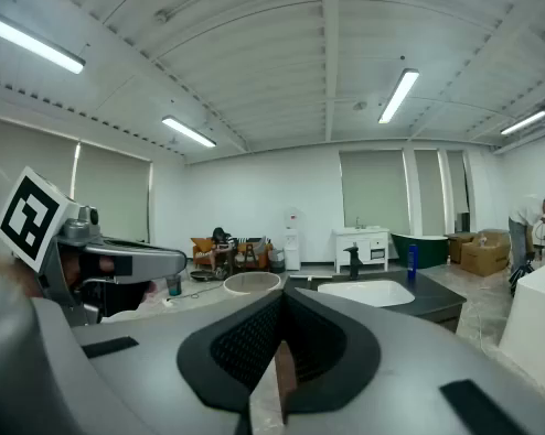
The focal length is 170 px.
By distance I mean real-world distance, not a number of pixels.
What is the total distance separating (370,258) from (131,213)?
188.20 inches

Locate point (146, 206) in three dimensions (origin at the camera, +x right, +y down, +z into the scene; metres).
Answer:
(-2.821, -0.214, 3.285)

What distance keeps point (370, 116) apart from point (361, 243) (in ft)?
7.623

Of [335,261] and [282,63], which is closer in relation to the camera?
[282,63]

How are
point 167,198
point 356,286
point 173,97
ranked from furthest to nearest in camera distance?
point 167,198
point 173,97
point 356,286

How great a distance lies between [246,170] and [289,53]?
267.6cm

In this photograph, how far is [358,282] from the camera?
809 millimetres

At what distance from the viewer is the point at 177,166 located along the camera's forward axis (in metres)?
3.915

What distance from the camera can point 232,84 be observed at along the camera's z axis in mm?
1743

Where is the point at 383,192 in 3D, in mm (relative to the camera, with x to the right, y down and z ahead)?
(2374, -527, 3106)

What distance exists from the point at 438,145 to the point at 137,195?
6845 millimetres

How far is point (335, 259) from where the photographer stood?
10.038ft

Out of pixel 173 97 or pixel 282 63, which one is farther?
pixel 173 97

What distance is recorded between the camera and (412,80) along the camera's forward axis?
1065mm

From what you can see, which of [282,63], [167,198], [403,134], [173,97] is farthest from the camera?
[167,198]

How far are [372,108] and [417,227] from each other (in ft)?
8.547

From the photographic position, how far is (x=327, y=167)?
3330 mm

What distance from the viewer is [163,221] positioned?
364.0 cm

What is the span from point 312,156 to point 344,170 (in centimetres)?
75.8

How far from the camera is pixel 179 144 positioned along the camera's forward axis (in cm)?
337.3

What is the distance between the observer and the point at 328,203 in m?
3.338

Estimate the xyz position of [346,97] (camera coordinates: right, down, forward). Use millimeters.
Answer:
(1044, -1724, 1909)

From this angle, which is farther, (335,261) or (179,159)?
(179,159)
